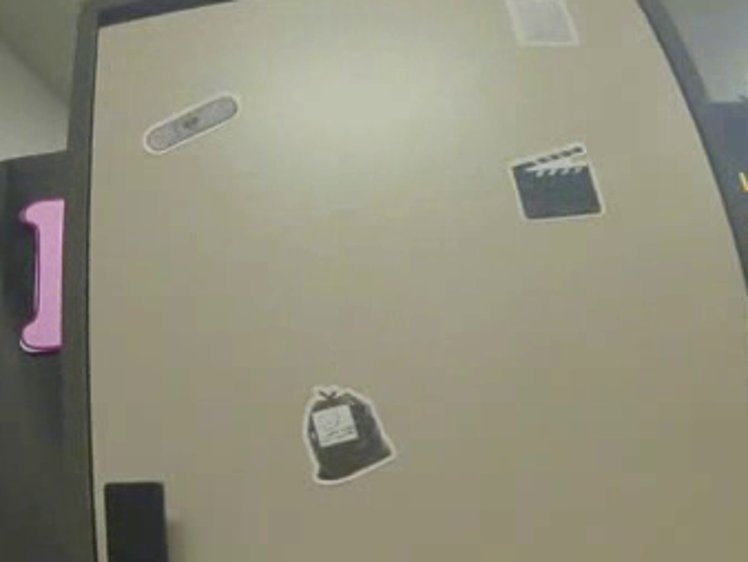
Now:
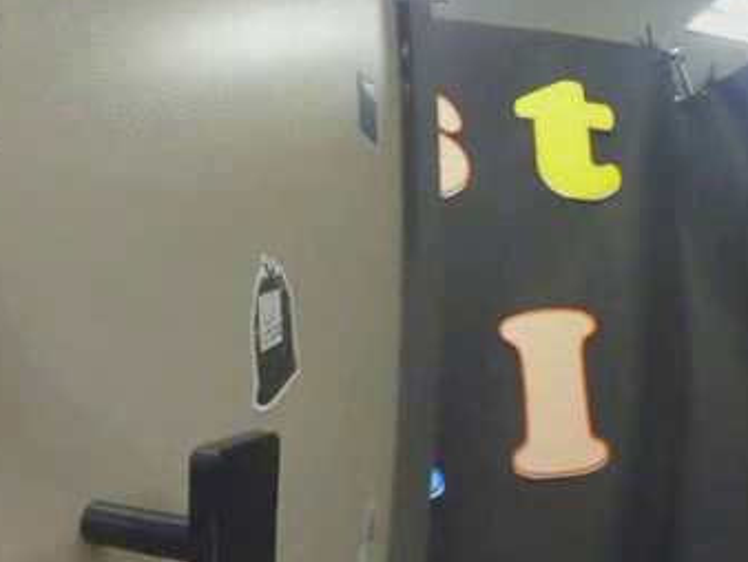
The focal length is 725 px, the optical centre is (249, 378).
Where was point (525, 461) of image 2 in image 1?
hidden
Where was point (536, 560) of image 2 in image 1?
out of view
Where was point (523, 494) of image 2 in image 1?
out of view
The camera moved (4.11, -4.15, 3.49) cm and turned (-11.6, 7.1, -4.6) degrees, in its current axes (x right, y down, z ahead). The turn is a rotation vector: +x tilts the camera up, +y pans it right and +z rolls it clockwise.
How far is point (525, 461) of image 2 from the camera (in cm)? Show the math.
Same point in image 1: hidden, so can't triangulate
Estimated depth ~ 116.7 cm
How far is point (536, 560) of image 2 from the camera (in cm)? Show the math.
Same point in image 1: out of view, so can't triangulate
Estimated depth ~ 114.1 cm
